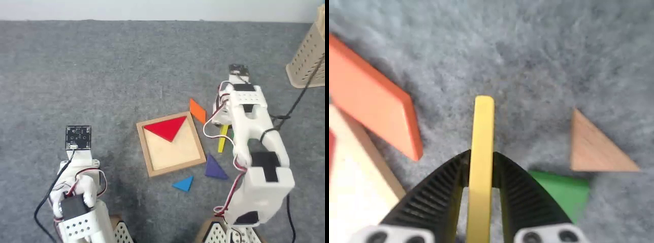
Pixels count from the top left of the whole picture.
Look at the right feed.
(1) Could you tell me how far apart the plain wooden triangle @ column 595, row 147 and point column 359, row 44 really are in centimetres?
Solution: Approx. 13.4 centimeters.
(2) Give me the depth of point column 391, row 164. Measure in centimetres.
Solution: Approx. 14.0 centimeters.
(3) What's the camera's distance to point column 497, row 229 in centimetres?
Solution: Approx. 15.6 centimeters.
(4) From where this photo was taken, how far away is the plain wooden triangle @ column 595, row 147 in centimetres?
Solution: Approx. 12.6 centimeters.
(5) So how far away from us is point column 652, row 75 in this picture in centimetres?
Solution: Approx. 11.6 centimeters.
(6) How far from the camera would you say point column 638, row 30 is in centimetres?
Solution: Approx. 10.9 centimeters.
(7) depth from camera for point column 527, row 30
Measure in centimetres.
Solution: Approx. 11.0 centimeters.
